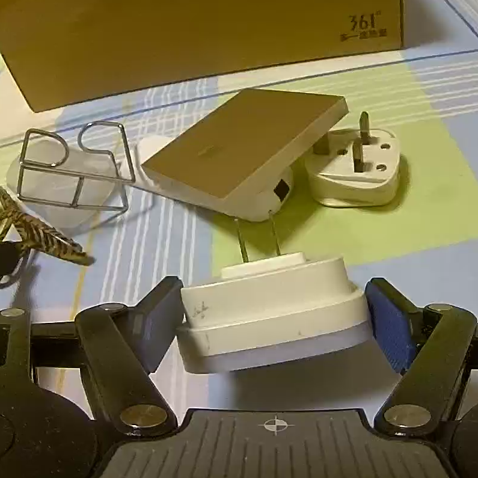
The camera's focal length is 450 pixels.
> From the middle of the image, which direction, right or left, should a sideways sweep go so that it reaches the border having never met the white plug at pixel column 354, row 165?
Left.
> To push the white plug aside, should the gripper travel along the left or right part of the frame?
Right.
